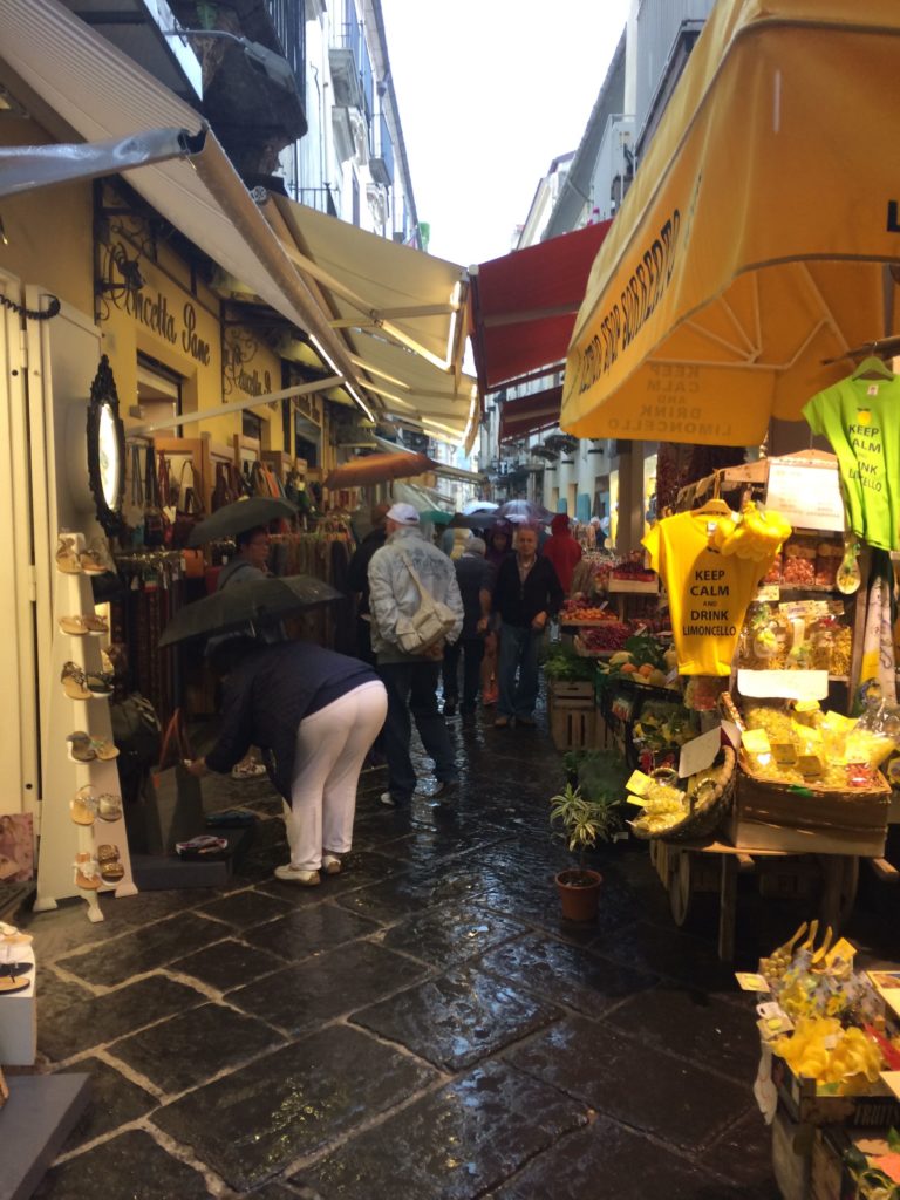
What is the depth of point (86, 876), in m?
3.97
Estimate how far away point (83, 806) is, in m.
3.95
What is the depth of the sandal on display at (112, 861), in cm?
410.5
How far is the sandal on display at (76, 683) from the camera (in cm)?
397.1
